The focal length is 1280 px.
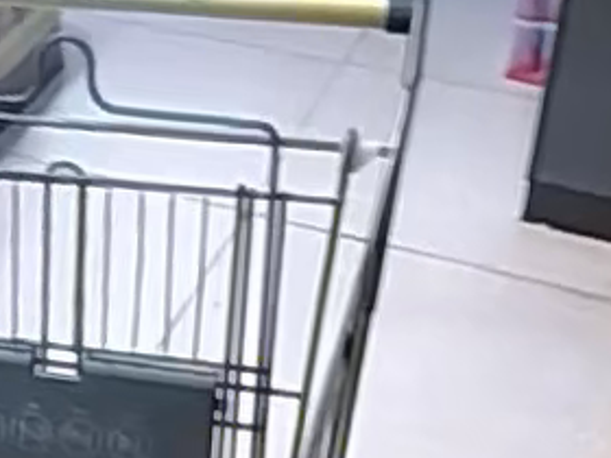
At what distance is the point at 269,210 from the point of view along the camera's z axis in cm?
98.1

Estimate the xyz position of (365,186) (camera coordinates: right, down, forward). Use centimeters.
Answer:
(4.3, -3.2, 96.7)

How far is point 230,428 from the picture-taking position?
3.337 ft

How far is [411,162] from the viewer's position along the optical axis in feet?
9.17

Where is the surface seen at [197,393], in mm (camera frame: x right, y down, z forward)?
(-85, 129, 1002)

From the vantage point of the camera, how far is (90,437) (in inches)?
40.92

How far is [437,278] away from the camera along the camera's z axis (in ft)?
7.55

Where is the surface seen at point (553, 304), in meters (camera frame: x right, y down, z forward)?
(0.417, 0.129, 2.263)

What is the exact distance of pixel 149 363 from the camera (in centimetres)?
99.6

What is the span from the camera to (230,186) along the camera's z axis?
0.97 meters

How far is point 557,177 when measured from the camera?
2620 millimetres

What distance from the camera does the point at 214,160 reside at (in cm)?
96.8
